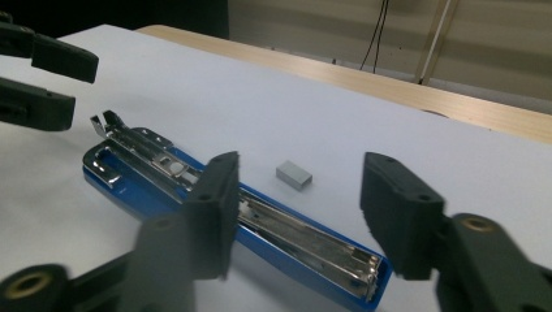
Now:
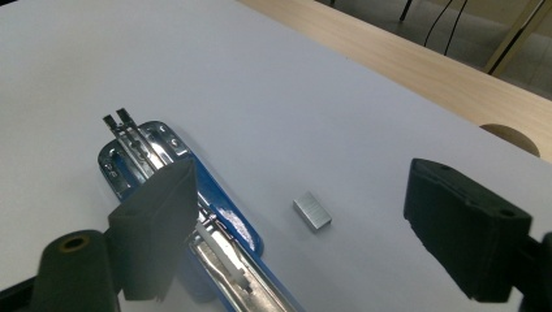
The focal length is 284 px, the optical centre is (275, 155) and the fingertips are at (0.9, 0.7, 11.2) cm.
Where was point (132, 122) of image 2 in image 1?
[119, 124]
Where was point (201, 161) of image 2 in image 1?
[184, 152]
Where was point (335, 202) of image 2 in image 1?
[311, 166]
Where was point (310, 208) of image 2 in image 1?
[291, 171]
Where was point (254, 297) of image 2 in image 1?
[261, 219]
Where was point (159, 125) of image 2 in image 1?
[141, 129]
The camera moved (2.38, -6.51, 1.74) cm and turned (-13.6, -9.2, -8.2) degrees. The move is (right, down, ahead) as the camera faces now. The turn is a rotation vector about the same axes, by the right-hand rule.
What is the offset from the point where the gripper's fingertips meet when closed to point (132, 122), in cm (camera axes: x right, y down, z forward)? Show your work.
Match in image 1: (119, 124)
Lens distortion: small
Corrected for the turn = (119, 124) rotated by (13.6, 9.2, 8.2) degrees = (177, 38)
Shift in y = 38 - 122 = -84 px
Pixels from centre = 38 - 155 = -117 px
Depth = (focal length * move down - pixels from centre * move ahead) / shift = (284 * (-6.51) - (-117) * 1.74) / (-84) = (-1848.84 - (-203.58)) / (-84) = -1645.26 / (-84) = 19.6 cm
Right of the camera = (x - centre x) * depth / focal length = (132 - 275) * 19.6 / 284 = -9.9 cm
Down from the camera = (y - centre y) * depth / focal length = (122 - 155) * 19.6 / 284 = -2.3 cm
Offset = (right, down, depth) - fingertips = (-9.9, -2.3, 19.6) - (0.9, 0.7, 11.2) = (-10.8, -3.0, 8.4) cm
Between the fingers? no
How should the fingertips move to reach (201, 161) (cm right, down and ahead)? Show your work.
Match in image 1: (184, 152)
Lens distortion: small
Corrected for the turn = (184, 152) rotated by (13.6, 9.2, 8.2) degrees = (236, 75)
Shift in y = 75 - 161 = -86 px
Pixels from centre = 75 - 155 = -80 px
Depth = (focal length * move down - pixels from centre * move ahead) / shift = (284 * (-6.51) - (-80) * 1.74) / (-86) = (-1848.84 - (-139.2)) / (-86) = -1709.64 / (-86) = 19.9 cm
Right of the camera = (x - centre x) * depth / focal length = (201 - 275) * 19.9 / 284 = -5.2 cm
Down from the camera = (y - centre y) * depth / focal length = (161 - 155) * 19.9 / 284 = 0.4 cm
Offset = (right, down, depth) - fingertips = (-5.2, 0.4, 19.9) - (0.9, 0.7, 11.2) = (-6.1, -0.3, 8.7) cm
Between the fingers? no
